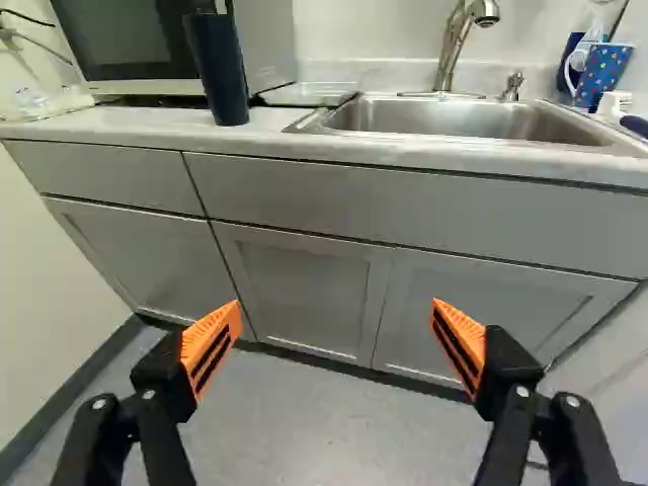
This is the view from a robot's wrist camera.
how far away is the point at (391,252) from the point at (371,196)
Give it in mm.

135

Please compare the point at (487,120) and the point at (391,252) and say which is nearer to the camera.

point at (391,252)

Estimate the camera's range to the point at (110,130). Give it in mm.

508

How far from the point at (110,130) is the point at (587,253) (mm)?

971

Depth estimate for the point at (587,253), please. Give it in mm.

416

From where the camera stands, is the point at (239,469) or the point at (371,196) closer?

point at (371,196)

